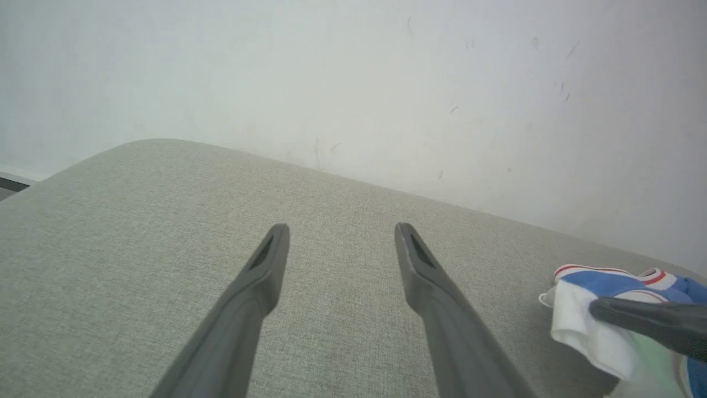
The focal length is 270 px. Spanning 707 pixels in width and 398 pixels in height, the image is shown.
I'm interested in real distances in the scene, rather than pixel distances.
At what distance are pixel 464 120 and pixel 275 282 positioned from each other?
50.5cm

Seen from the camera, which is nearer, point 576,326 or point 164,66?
point 576,326

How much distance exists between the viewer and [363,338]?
19.9cm

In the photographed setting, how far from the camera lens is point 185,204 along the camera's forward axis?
285mm

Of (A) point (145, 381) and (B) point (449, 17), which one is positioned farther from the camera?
(B) point (449, 17)

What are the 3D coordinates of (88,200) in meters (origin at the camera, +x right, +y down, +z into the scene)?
(-0.261, 0.008, 0.264)

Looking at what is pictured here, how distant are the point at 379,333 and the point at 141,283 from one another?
0.599 feet

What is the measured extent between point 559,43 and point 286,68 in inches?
17.85

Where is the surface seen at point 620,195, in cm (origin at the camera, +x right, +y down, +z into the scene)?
(56.1, 0.6, 54.6)

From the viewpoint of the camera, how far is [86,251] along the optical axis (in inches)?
8.41

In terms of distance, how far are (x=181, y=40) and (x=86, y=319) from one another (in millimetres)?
486

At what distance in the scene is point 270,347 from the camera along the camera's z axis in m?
0.18

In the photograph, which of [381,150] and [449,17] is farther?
[381,150]

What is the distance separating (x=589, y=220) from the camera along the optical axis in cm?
58.4

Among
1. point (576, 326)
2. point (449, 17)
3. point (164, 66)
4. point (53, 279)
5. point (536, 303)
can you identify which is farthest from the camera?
point (164, 66)

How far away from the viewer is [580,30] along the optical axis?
0.41 metres

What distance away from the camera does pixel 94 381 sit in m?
0.15

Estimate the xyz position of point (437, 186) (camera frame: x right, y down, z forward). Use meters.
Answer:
(0.184, -0.012, 0.581)

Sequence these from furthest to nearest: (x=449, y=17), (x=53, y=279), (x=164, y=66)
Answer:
(x=164, y=66), (x=449, y=17), (x=53, y=279)

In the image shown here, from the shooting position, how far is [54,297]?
0.593ft

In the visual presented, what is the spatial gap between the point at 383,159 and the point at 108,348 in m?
0.48

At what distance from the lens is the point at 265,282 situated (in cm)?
7.7

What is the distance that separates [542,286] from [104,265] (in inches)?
15.97
